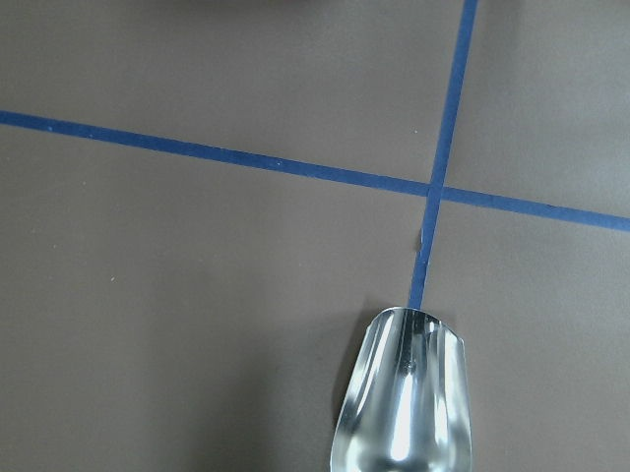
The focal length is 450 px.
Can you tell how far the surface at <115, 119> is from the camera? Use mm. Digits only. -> 334
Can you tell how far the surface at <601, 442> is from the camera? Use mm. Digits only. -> 344
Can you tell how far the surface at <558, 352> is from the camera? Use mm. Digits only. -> 342
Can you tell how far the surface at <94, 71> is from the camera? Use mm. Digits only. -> 332
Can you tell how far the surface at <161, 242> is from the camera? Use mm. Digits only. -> 337
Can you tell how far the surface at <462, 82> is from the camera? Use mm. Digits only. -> 335
